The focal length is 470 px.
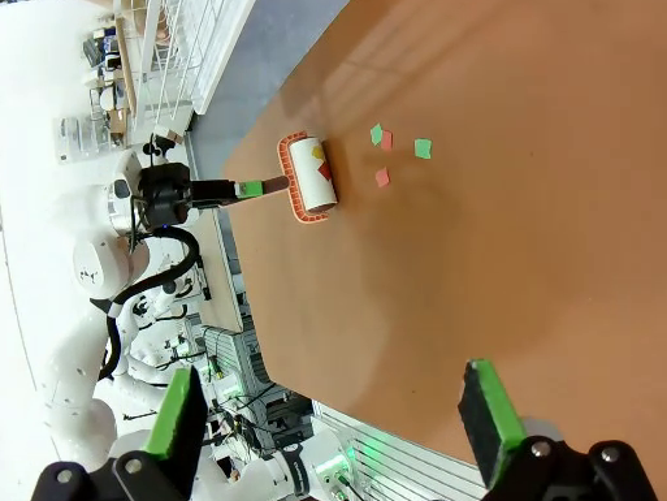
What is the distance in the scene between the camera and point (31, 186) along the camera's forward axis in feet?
14.404

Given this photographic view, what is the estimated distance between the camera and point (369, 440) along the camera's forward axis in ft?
3.134

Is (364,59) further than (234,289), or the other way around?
(234,289)

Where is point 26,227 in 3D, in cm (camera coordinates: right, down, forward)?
(-329.9, -26.9, 431.9)

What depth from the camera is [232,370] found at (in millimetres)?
2508

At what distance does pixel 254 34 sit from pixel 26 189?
3.112 m

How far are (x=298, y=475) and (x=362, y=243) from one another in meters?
0.666

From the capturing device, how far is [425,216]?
514 millimetres

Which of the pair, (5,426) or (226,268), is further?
(5,426)

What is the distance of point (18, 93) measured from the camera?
4357 millimetres

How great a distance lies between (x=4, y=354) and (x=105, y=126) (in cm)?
273.3

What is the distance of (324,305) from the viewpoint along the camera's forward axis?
806 mm

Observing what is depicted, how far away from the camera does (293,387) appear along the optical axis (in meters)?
1.070

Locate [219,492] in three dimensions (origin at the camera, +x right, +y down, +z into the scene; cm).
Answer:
(-23.9, 49.9, 86.8)

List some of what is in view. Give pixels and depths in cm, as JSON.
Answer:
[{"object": "table", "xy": [574, 228], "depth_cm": 34.2}, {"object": "paper scraps", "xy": [424, 147], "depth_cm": 49.1}, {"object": "lint roller", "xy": [310, 175], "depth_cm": 66.7}]

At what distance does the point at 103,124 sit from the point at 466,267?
5.287 metres

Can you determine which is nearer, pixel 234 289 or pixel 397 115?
pixel 397 115

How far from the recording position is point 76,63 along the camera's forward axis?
4656 millimetres
